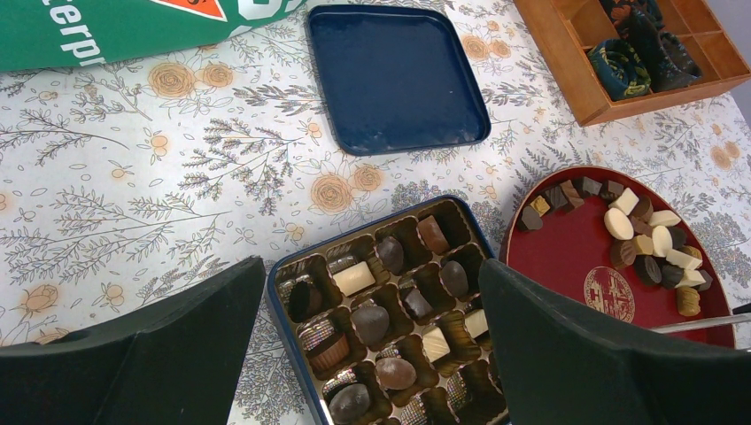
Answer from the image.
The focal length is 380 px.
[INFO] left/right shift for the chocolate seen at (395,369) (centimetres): right: 1.7
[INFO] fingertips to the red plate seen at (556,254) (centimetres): 33.4
